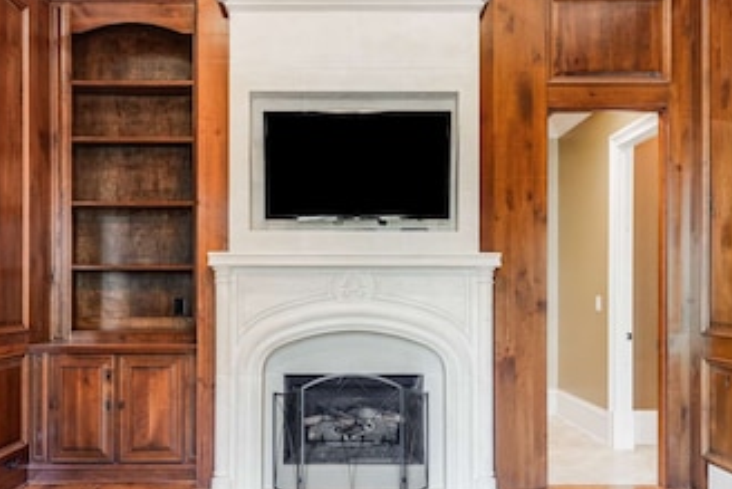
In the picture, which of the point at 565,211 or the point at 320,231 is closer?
the point at 320,231

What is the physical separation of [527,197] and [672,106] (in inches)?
40.0

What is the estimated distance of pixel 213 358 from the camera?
394cm

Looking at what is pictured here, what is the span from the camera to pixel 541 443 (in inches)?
157

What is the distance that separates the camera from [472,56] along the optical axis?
3.99 m

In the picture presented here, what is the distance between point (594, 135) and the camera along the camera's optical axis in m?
6.04

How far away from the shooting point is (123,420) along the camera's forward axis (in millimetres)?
4099

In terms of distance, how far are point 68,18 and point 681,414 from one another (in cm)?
446

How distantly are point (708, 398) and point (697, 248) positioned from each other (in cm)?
85

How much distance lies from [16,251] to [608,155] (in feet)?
14.4

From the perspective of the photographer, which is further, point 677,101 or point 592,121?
point 592,121

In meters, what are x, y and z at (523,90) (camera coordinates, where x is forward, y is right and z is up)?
(4.12, 0.91, 0.88)

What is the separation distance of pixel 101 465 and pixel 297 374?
1364 millimetres

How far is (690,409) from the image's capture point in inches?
157

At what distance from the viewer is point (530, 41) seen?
13.6ft

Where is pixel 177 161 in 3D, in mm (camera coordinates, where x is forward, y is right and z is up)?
(4658, -1271, 543)

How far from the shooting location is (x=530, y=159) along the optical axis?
161 inches

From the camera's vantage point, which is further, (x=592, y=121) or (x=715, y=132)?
(x=592, y=121)

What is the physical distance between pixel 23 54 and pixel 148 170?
990mm

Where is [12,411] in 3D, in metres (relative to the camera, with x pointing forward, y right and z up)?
(3.92, -2.07, -0.98)

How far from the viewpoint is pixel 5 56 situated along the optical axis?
12.9 feet
